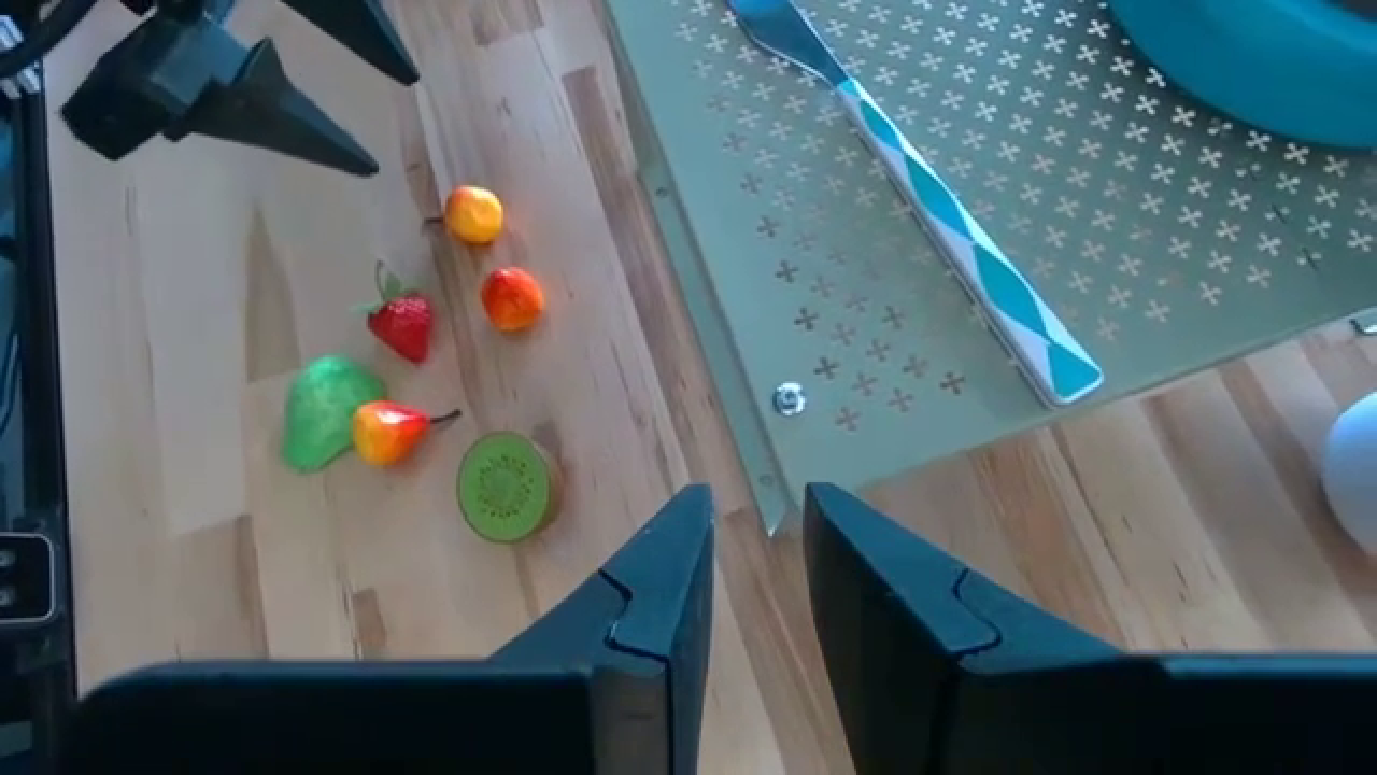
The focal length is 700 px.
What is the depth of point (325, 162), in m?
0.315
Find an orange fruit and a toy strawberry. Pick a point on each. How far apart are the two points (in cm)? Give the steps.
Orange fruit: at (470, 205), depth ≈ 36.6 cm
Toy strawberry: at (399, 315), depth ≈ 34.9 cm
Difference across the image ≈ 6.7 cm
Depth difference = 36.6 − 34.9 = 1.7 cm
Distance = √(difference across the image² + depth difference²) = √(6.7² + 1.7²) = 6.9 cm
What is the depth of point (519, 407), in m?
0.359
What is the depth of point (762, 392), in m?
0.196
